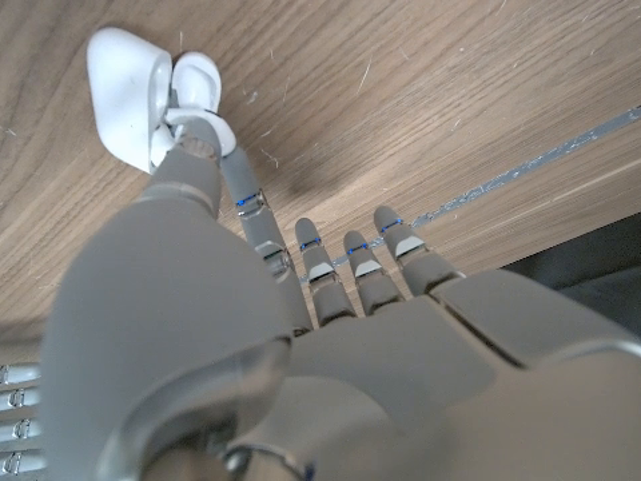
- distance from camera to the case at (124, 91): 0.12 meters.
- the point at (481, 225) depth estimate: 0.37 meters.
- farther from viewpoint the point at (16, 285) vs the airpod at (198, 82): The point at (16, 285).
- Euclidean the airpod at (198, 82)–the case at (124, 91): 0.03 meters.
